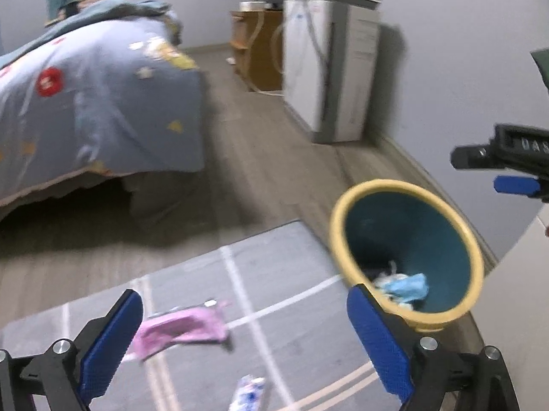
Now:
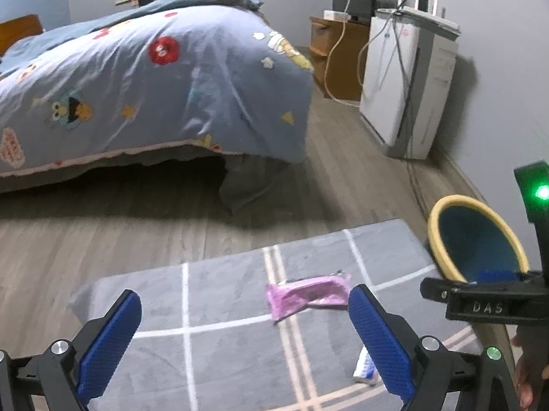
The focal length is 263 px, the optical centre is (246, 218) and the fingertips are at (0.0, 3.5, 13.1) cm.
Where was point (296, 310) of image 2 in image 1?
[161, 347]
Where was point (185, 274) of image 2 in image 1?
[66, 315]
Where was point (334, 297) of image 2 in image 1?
[201, 331]
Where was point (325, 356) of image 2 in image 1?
[196, 396]
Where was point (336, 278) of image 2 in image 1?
[199, 310]
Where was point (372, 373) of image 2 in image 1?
out of view
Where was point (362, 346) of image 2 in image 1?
[237, 386]
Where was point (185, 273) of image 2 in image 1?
[65, 313]
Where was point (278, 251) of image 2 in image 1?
[147, 281]
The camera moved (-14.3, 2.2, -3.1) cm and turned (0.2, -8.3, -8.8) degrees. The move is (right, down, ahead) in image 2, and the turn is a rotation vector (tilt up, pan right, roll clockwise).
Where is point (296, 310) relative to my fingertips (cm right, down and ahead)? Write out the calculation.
Match in image 1: (161, 347)
Lens distortion: too large to triangulate
Depth ≈ 31.1 cm
Right of the camera ≈ 6.3 cm
Down from the camera ≈ 11.6 cm
Offset = (right, down, depth) - fingertips = (6.3, 11.6, 31.1) - (0.0, 3.5, 13.1) = (6.3, 8.1, 18.0) cm
Between the fingers? no
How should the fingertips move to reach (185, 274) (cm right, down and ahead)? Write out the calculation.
Match in image 1: (66, 315)
Lens distortion: too large to triangulate
Depth ≈ 35.2 cm
Right of the camera ≈ -8.4 cm
Down from the camera ≈ 7.9 cm
Offset = (right, down, depth) - fingertips = (-8.4, 7.9, 35.2) - (0.0, 3.5, 13.1) = (-8.4, 4.4, 22.1) cm
Between the fingers? no
